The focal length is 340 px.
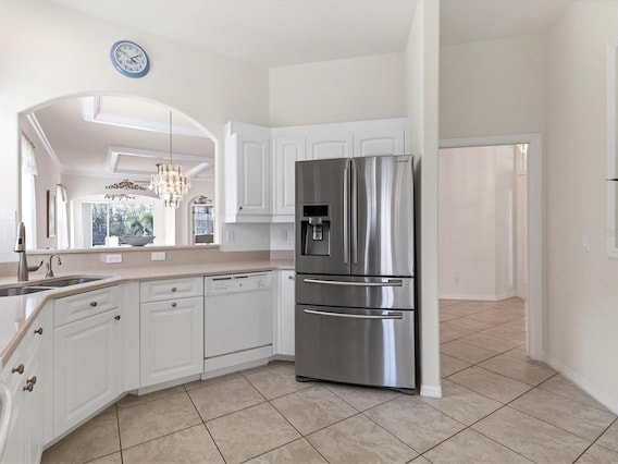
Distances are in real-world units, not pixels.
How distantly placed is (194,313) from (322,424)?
1.20 meters

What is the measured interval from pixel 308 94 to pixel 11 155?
262 cm

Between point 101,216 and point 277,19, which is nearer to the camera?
point 277,19

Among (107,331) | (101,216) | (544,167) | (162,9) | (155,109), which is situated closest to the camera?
(107,331)

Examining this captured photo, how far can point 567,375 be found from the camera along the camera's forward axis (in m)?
2.77

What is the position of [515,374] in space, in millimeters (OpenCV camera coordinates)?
(1671, 1154, 2821)

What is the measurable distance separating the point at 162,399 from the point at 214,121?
2.44 meters

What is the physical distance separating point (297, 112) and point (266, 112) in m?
0.34

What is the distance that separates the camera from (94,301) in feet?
6.54

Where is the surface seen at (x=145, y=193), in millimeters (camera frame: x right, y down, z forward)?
(-4357, -1025, 8797)

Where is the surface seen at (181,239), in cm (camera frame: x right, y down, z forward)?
(-353, 20, 917)

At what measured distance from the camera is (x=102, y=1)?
8.15ft

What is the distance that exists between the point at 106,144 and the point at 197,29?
3.89 metres

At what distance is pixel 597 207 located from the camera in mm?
2438

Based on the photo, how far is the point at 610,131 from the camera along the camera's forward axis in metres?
2.30

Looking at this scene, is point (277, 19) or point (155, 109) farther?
point (155, 109)

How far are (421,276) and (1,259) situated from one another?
2.99 m

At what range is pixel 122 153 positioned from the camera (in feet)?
20.1

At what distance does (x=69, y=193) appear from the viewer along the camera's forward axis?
25.6 ft

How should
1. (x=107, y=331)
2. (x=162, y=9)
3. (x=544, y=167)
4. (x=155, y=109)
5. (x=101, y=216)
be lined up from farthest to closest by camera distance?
1. (x=101, y=216)
2. (x=155, y=109)
3. (x=544, y=167)
4. (x=162, y=9)
5. (x=107, y=331)

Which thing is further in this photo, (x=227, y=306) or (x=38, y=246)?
(x=38, y=246)

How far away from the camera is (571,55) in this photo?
2725mm

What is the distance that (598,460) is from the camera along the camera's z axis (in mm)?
1794
